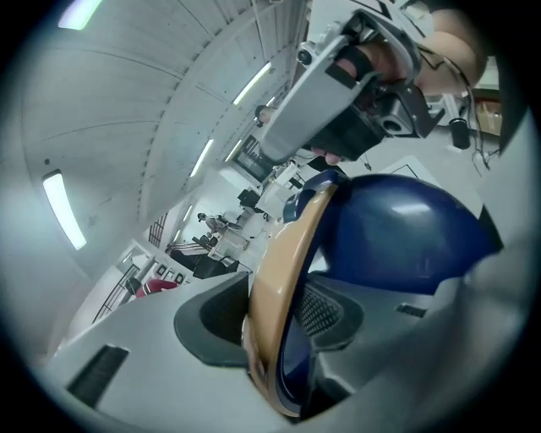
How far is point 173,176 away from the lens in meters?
2.945

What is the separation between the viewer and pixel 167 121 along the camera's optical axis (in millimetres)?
1413

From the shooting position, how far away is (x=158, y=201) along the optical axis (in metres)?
2.942

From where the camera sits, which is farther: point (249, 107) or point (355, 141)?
point (249, 107)

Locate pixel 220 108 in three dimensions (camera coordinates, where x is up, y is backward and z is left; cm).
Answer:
(258.6, -254.8, 122.3)

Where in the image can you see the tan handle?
(289, 251)

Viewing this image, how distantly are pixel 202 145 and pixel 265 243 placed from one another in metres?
3.320

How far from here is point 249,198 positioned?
311.6 cm

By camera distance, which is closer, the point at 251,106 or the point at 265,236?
the point at 265,236

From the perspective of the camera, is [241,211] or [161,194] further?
[241,211]

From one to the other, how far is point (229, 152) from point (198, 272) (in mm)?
4720

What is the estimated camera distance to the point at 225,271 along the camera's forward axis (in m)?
2.296

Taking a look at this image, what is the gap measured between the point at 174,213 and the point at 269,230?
4.326m

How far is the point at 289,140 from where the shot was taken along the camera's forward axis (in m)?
0.079

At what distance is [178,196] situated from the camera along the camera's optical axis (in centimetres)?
394.4

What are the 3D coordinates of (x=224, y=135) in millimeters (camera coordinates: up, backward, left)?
(2771, -4078, 1621)

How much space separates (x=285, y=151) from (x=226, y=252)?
4.624 m

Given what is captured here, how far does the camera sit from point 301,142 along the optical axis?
7.9 cm
